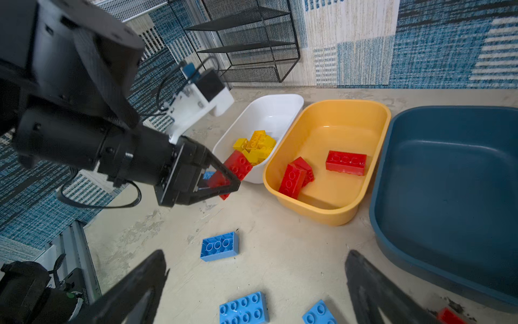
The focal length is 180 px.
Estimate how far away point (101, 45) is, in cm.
12.0
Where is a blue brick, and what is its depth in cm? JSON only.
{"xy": [220, 246], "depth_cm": 31.7}
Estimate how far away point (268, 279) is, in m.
0.278
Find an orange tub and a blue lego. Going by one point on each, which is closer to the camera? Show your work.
Orange tub: at (337, 125), depth: about 41.6 cm
Blue lego: at (247, 309), depth: about 24.7 cm
Comparison: 24.7 < 41.6
Answer: blue lego
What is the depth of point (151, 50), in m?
0.627
